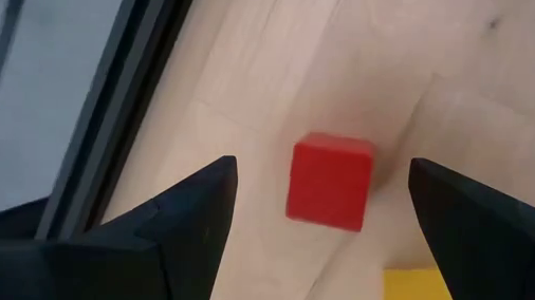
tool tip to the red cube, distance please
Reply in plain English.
The Euclidean distance from the gripper fingertips to the red cube is 1.2 centimeters.
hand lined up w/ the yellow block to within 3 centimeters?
No
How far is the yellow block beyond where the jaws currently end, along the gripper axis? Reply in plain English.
Along where the gripper points, the separation between its tips and the yellow block is 1.1 centimeters.
